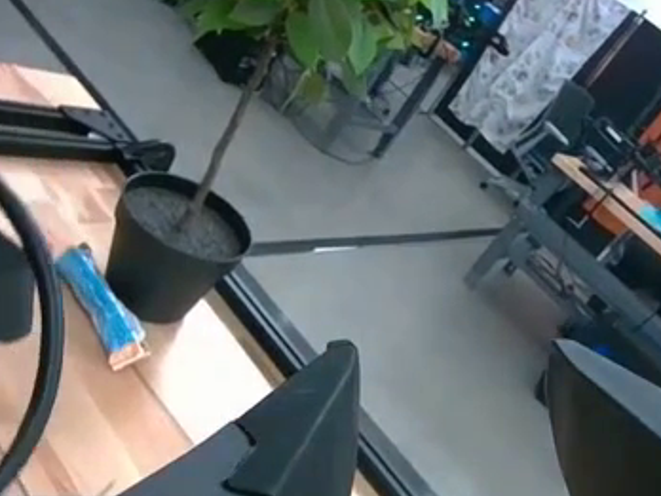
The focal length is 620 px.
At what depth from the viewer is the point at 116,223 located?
1.807 ft

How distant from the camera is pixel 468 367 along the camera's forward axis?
2563 mm

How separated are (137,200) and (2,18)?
267.9cm

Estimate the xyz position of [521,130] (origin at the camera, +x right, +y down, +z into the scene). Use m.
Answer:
(1.604, -0.987, 5.072)

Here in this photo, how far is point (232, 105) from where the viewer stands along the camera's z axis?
3.415 metres

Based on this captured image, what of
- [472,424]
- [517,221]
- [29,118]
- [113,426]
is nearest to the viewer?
[113,426]

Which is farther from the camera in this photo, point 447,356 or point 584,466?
point 447,356

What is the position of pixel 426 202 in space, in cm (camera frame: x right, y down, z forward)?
(60.8, -28.4, 385.9)

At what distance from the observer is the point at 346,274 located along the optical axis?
263.6 cm

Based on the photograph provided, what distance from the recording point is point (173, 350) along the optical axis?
574 millimetres

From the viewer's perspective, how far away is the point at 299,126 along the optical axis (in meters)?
3.680

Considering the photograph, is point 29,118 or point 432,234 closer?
point 29,118

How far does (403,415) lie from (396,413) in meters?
0.030

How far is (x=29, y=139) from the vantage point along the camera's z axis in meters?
0.682

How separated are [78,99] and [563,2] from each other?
15.872 ft

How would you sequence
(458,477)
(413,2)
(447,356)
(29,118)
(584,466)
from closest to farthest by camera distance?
(584,466) < (413,2) < (29,118) < (458,477) < (447,356)

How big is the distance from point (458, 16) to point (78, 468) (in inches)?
157.19

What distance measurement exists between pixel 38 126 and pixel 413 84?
3415 millimetres

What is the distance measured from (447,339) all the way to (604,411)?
2.658 meters

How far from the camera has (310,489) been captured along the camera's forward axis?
70mm

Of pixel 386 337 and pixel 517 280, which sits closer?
pixel 386 337

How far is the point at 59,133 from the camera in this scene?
2.361 ft

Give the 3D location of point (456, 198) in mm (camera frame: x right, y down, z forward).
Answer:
(879, -340, 4228)
